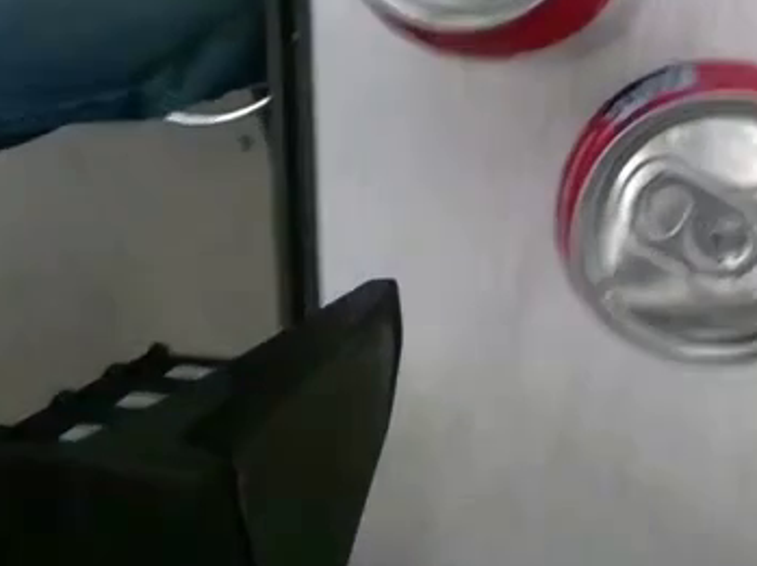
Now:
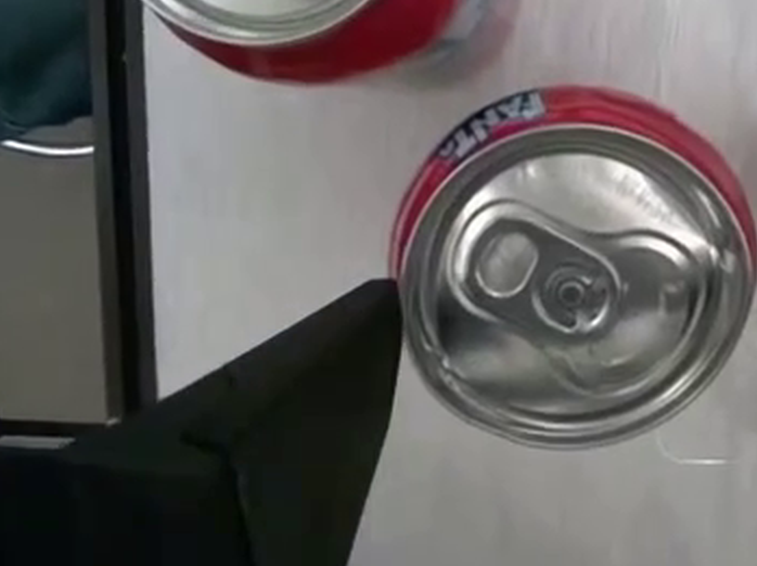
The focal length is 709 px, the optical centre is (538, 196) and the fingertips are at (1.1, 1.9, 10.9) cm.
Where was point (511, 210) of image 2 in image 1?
[667, 166]
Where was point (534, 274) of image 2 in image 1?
[687, 220]
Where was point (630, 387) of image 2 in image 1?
out of view
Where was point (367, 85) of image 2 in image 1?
[522, 62]
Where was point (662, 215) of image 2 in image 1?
out of view
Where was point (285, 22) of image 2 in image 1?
[479, 10]
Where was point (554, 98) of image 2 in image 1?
[705, 70]
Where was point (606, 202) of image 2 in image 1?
[749, 161]
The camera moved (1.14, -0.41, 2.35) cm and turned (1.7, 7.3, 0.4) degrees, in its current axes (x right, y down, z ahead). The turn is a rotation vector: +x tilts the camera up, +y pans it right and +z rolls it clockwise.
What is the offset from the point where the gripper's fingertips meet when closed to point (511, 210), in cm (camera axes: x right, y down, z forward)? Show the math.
In image 1: (667, 166)
Lens distortion: small
With the camera's turn undone = (667, 166) rotated by (-1.7, -7.3, -0.4) degrees = (575, 187)
Disparity in x = 575 − 511 = 64 px
Pixels from centre = 575 − 538 = 37 px
Depth = (focal length × move right − pixels from centre × move ahead) / disparity = (709 × 1.14 − 37 × 2.35) / 64 = (808.26 − 86.95) / 64 = 721.31 / 64 = 11.3 cm
Right of the camera = (x − centre x) × depth / focal length = (511 − 538) × 11.3 / 709 = -0.4 cm
Down from the camera = (y − centre y) × depth / focal length = (210 − 196) × 11.3 / 709 = 0.2 cm
From the fingertips = (right, down, depth) − fingertips = (-0.4, 0.2, 11.3) − (1.1, 1.9, 10.9) = (-1.5, -1.7, 0.4) cm
Would the fingertips close on that exact spot? maybe
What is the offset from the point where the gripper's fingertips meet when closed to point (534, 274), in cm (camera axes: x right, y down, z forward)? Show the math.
In image 1: (687, 220)
Lens distortion: small
With the camera's turn undone = (687, 220) rotated by (-1.7, -7.3, -0.4) degrees = (595, 240)
Disparity in x = 595 − 534 = 61 px
Pixels from centre = 595 − 538 = 57 px
Depth = (focal length × move right − pixels from centre × move ahead) / disparity = (709 × 1.14 − 57 × 2.35) / 61 = (808.26 − 133.95) / 61 = 674.31 / 61 = 11.1 cm
Right of the camera = (x − centre x) × depth / focal length = (534 − 538) × 11.1 / 709 = -0.1 cm
Down from the camera = (y − centre y) × depth / focal length = (274 − 196) × 11.1 / 709 = 1.2 cm
From the fingertips = (right, down, depth) − fingertips = (-0.1, 1.2, 11.1) − (1.1, 1.9, 10.9) = (-1.2, -0.7, 0.2) cm
Would the fingertips close on that exact spot? yes
